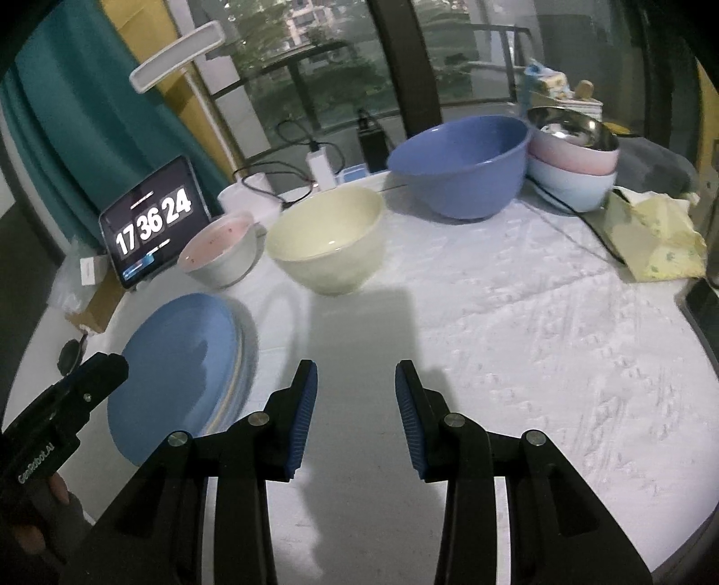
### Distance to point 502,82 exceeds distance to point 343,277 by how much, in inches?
46.1 inches.

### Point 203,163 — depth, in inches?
15.8 inches.

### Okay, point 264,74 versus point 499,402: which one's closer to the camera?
Point 499,402.

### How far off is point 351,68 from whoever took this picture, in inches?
54.4 inches.

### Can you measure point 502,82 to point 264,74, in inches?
67.7 inches.

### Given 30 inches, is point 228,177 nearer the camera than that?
Yes.

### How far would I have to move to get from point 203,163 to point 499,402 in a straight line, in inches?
21.2 inches.

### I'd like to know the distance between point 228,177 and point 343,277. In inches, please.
14.4 inches.

